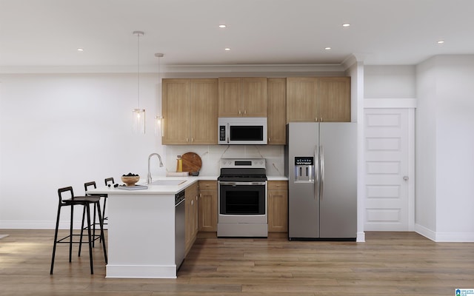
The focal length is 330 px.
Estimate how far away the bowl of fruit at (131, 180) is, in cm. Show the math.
Endpoints: (121, 179), (139, 179)
Actual size ~ 20.5 cm
Size in pixels = 139 - 121 = 18 px
Distance = focal length * actual size / size in pixels = 330 * 20.5 / 18 = 375.8 cm
